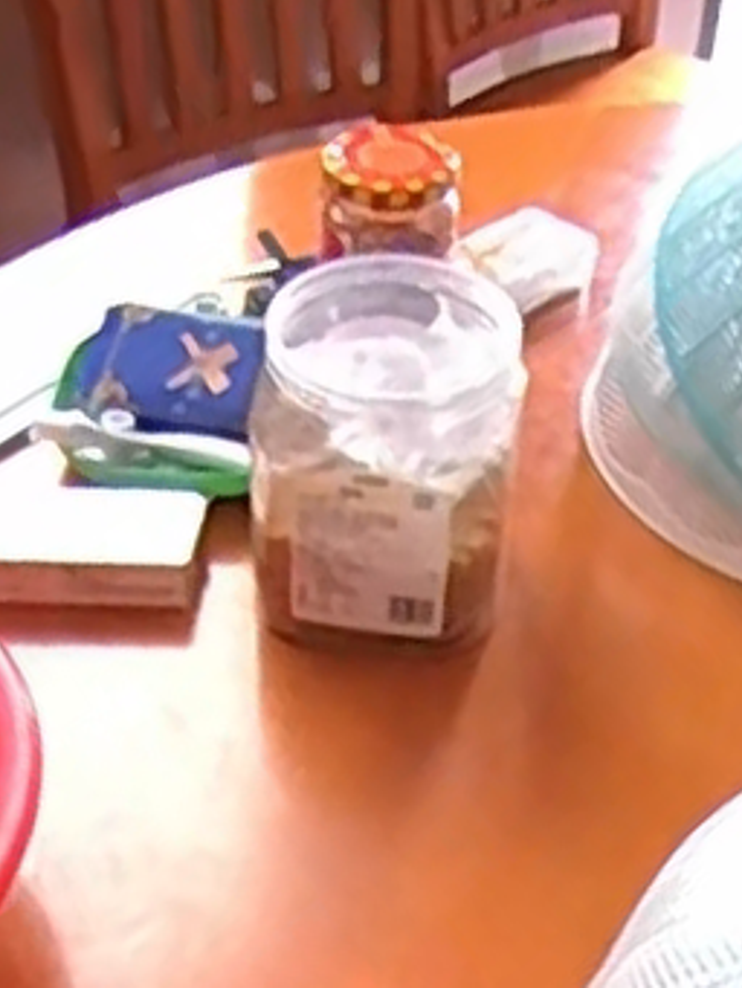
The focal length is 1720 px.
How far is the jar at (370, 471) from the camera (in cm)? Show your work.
Opposite edges: (388, 254), (388, 639)
Physical span ≈ 16.3 cm
Span in pixels = 639 - 254 = 385 px
Depth = focal length × physical span / span in pixels = 1720 × 16.3 / 385 = 72.8 cm
